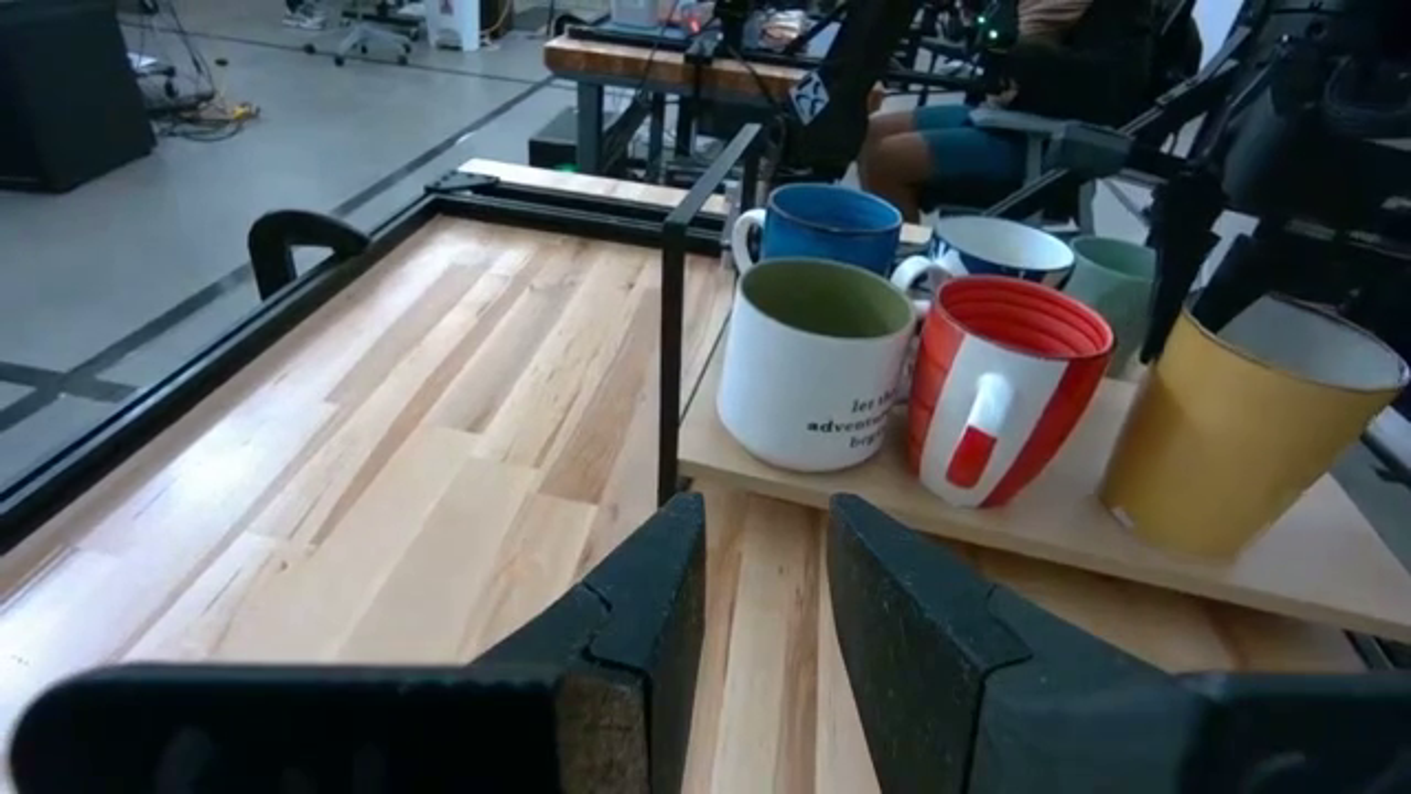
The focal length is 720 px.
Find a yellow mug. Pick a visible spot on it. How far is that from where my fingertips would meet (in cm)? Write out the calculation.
Where the fingertips would meet: pixel (776, 528), depth ≈ 11.0 cm
Yellow mug: pixel (1262, 395), depth ≈ 31.9 cm
Ahead = object depth - fingertip depth = 31.9 - 11.0 = 20.9 cm
Right of the fingertips ≈ 23.9 cm
Down from the fingertips ≈ -2.2 cm
Total distance = √(ahead² + right² + down²) = √(20.9² + 23.9² + (-2.2)²) = 31.8 cm
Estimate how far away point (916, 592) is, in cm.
7.4
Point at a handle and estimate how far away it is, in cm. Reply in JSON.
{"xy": [993, 404], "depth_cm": 32.1}
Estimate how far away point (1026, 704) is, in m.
0.054
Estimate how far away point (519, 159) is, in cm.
345.6
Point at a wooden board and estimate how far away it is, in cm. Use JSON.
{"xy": [1319, 572], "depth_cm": 37.6}
